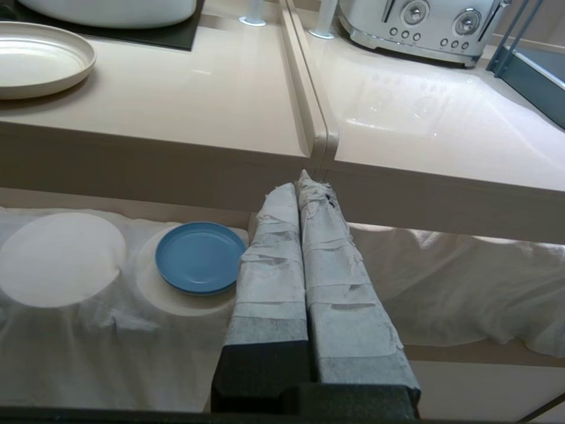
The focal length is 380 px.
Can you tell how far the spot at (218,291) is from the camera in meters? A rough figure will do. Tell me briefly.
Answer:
0.75m from the camera.
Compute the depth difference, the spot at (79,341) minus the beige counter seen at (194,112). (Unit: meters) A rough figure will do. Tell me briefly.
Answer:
Something like 0.24m.
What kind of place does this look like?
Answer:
It looks like a kitchen or a mock-up of one, with glossy pale countertops.
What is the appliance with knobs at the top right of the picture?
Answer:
It looks like a toaster
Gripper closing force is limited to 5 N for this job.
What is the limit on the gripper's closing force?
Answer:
5 N
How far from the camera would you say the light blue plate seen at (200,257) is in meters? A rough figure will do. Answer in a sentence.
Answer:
The camera is 0.83m from the light blue plate seen at (200,257).
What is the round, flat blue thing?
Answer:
A blue plate
